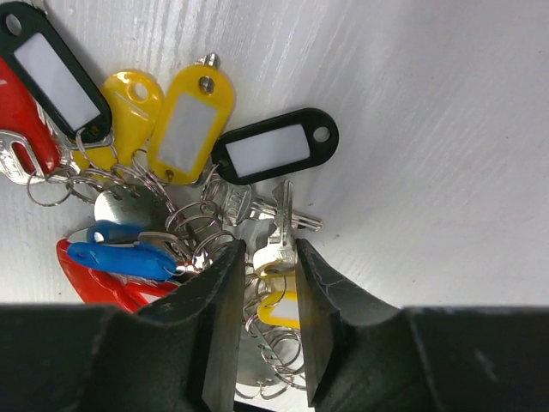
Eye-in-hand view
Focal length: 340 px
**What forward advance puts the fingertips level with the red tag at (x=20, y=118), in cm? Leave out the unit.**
2.3

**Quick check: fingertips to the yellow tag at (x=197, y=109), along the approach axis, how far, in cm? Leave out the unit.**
2.3

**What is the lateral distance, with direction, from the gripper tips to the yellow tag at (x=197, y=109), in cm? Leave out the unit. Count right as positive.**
-2.6

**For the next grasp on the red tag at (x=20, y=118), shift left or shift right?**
left

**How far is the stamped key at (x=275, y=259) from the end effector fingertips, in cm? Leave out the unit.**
0.7

